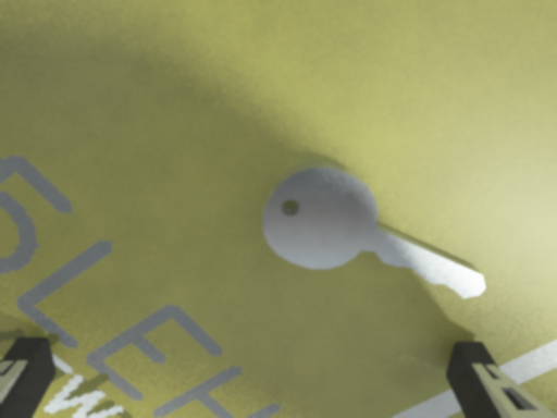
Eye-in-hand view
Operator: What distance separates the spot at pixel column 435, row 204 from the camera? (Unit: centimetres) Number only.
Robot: 10.0
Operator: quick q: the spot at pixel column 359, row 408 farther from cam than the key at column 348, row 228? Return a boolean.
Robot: true
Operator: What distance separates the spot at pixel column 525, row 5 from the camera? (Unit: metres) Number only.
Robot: 0.082
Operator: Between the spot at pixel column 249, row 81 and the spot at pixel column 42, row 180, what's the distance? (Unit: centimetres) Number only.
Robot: 4.9
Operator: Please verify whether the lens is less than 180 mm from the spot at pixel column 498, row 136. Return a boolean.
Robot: true
